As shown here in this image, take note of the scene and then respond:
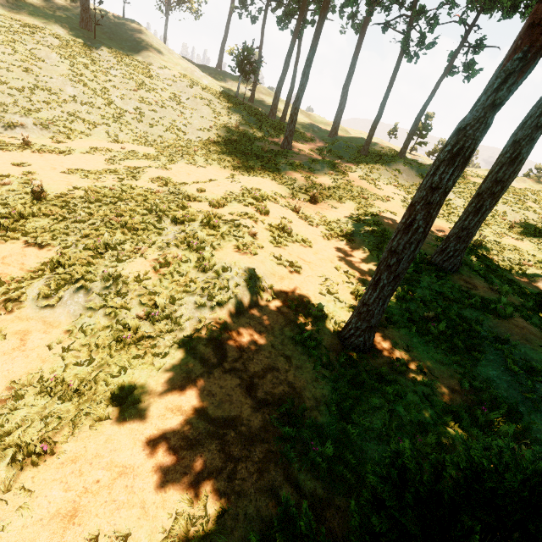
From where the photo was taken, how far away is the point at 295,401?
5379mm

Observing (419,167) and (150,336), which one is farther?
(419,167)

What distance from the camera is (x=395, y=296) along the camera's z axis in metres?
9.45

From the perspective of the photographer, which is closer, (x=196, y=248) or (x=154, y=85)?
(x=196, y=248)

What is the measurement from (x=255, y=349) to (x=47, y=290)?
18.2ft

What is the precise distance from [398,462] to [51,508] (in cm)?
432

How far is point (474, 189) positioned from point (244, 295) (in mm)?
25961

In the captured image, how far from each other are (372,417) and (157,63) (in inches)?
1497

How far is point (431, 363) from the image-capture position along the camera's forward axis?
271 inches

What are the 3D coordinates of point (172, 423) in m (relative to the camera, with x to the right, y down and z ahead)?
(-1.68, 2.59, 4.62)

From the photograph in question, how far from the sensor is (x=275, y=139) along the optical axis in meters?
28.6

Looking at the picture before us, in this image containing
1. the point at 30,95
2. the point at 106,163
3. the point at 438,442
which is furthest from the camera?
the point at 30,95

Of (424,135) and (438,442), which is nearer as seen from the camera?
(438,442)

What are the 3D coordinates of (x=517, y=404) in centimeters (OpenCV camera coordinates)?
(545, 295, 598)

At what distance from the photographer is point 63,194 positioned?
37.6ft

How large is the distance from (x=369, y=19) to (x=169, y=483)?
148ft

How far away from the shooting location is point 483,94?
4484mm

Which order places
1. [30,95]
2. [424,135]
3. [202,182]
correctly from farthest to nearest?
[424,135] > [30,95] > [202,182]

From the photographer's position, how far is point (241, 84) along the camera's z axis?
44.8m

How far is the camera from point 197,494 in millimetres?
3893

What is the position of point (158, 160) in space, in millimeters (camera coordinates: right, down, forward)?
(-7608, -7494, 18375)

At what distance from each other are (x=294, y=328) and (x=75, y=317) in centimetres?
543

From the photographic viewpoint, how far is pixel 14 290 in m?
7.27
